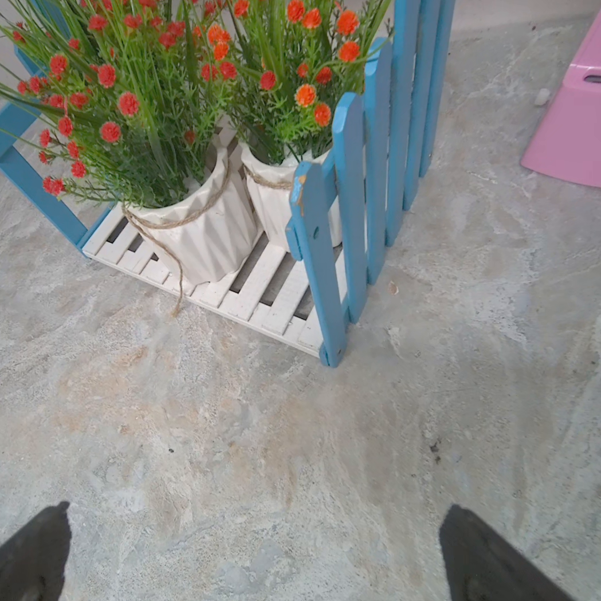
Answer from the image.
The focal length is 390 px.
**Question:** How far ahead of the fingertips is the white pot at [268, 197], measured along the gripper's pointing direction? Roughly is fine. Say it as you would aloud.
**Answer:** twenty-two centimetres

